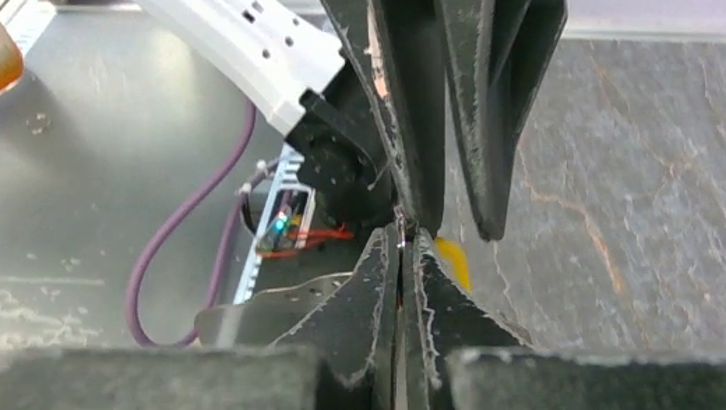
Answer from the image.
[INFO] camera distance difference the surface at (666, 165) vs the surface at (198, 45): 104 millimetres
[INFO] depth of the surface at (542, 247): 478 millimetres
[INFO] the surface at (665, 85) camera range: 554 millimetres
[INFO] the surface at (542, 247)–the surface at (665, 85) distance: 223 millimetres
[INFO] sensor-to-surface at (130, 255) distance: 525 millimetres
